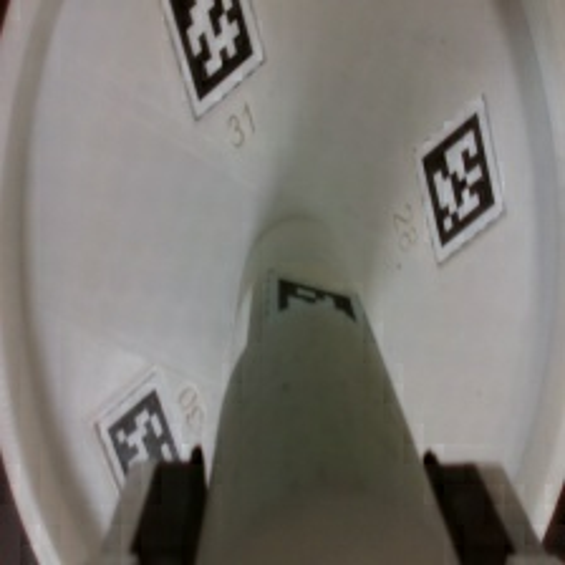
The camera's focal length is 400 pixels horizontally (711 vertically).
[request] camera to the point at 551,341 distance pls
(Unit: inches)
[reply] 6
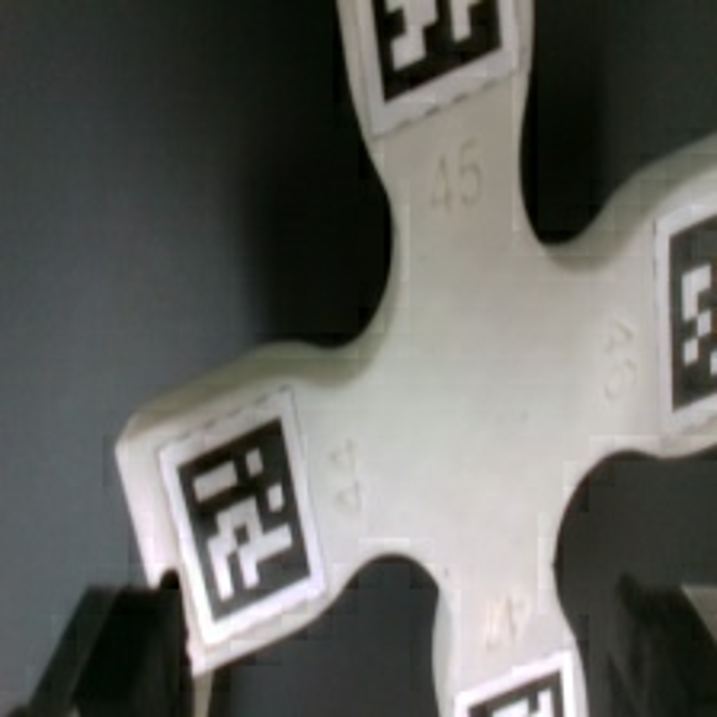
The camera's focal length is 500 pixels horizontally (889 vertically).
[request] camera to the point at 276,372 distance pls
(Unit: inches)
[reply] 4
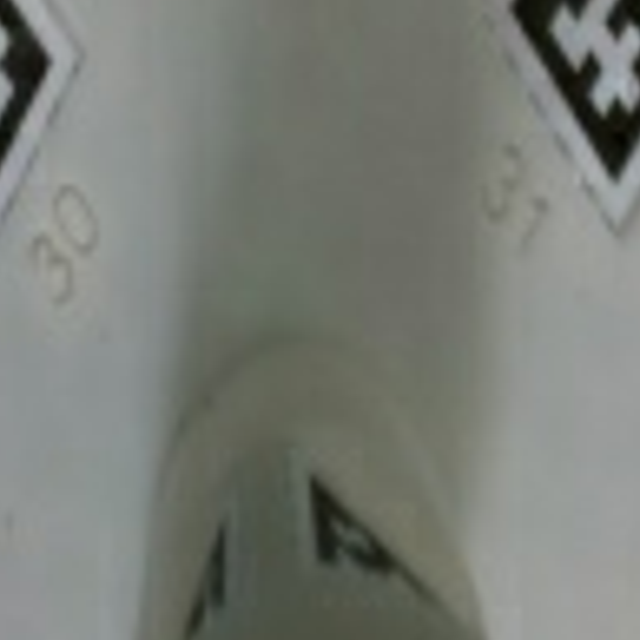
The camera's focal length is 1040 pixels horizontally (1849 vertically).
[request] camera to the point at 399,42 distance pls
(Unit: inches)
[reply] 5
